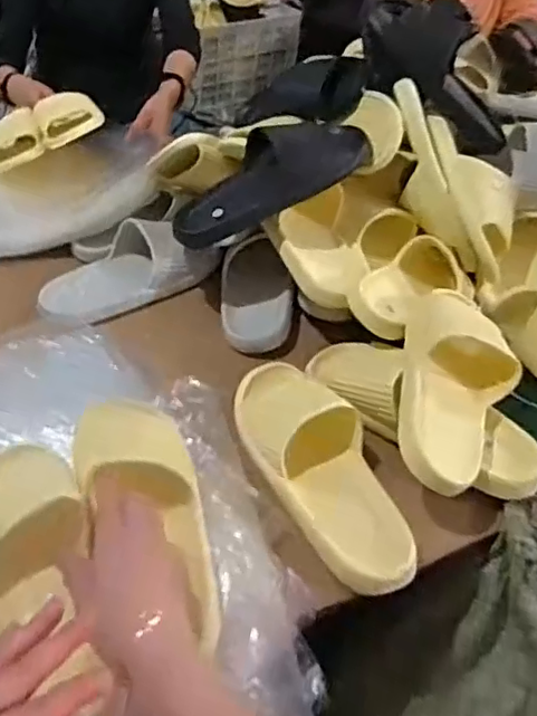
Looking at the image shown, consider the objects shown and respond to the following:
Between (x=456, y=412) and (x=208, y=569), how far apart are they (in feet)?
0.938

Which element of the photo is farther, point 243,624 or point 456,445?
point 456,445

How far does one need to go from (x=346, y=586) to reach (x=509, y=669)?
19.1 centimetres

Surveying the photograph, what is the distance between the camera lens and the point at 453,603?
2.267 feet

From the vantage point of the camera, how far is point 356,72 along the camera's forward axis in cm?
89.7

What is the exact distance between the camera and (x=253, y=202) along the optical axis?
0.810 meters

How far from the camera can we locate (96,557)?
1.683ft

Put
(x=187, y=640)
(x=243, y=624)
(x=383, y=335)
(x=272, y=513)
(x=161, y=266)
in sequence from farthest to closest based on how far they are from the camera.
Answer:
(x=161, y=266) > (x=383, y=335) > (x=272, y=513) > (x=243, y=624) > (x=187, y=640)

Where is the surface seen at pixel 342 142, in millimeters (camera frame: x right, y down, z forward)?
(94, -284, 829)

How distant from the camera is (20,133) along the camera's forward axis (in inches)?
41.46

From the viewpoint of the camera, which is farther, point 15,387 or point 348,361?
point 348,361

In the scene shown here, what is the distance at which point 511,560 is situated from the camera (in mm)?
672

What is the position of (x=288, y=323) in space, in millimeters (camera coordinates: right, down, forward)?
(22, -50, 847)

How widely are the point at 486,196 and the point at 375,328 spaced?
25.2 cm

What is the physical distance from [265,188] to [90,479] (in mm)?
435

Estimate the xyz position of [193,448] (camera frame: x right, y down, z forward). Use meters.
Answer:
(-0.075, 0.083, 0.641)

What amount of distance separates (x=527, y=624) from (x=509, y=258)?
0.501 metres

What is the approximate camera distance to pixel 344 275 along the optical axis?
0.853 metres

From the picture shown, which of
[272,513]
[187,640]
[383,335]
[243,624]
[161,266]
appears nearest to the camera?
[187,640]

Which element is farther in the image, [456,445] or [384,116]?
[384,116]

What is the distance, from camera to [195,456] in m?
0.637

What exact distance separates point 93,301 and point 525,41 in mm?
896

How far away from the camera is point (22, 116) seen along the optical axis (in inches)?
42.03
